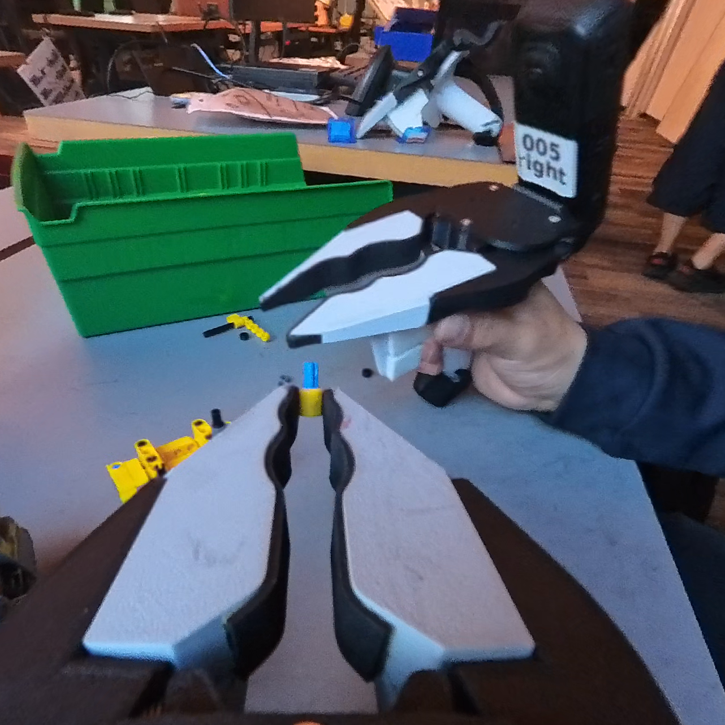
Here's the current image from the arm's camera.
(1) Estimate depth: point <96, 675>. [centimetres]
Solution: 5.1 centimetres
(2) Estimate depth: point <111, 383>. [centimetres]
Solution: 31.0 centimetres
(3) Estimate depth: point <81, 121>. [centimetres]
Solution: 65.8 centimetres
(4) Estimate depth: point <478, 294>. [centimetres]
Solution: 22.0 centimetres
